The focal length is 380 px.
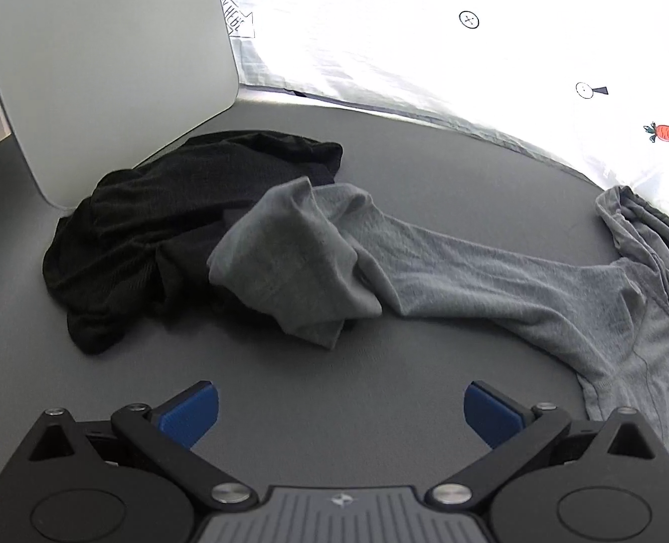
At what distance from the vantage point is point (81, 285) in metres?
0.26

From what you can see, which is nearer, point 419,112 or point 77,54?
point 77,54

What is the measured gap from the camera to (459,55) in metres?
0.46

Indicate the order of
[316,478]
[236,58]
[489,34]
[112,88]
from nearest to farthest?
[316,478] < [112,88] < [489,34] < [236,58]

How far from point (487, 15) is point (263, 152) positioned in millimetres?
347

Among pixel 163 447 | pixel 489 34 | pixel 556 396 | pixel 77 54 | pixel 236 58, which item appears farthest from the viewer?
pixel 236 58

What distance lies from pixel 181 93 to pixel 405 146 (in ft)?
1.06

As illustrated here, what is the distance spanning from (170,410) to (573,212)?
510mm

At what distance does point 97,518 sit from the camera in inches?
1.71

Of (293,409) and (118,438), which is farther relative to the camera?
(293,409)

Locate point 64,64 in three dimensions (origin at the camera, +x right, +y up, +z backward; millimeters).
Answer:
(-289, 227, -277)

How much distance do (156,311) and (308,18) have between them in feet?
1.54

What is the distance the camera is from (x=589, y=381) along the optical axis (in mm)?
246

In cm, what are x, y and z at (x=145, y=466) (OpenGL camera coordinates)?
(-4.5, -4.5, -7.1)

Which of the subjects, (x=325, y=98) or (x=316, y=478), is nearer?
(x=316, y=478)

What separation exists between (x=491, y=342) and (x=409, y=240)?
11.6cm

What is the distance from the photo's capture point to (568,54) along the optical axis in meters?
0.37

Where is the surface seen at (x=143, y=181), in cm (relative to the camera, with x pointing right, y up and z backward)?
(-17.7, 8.6, -30.9)

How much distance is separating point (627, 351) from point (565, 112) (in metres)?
0.37

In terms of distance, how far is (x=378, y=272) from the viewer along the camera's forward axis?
27.5cm

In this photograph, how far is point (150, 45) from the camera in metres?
0.37

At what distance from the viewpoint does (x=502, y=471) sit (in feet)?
0.20

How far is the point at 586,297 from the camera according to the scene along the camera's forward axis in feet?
1.04
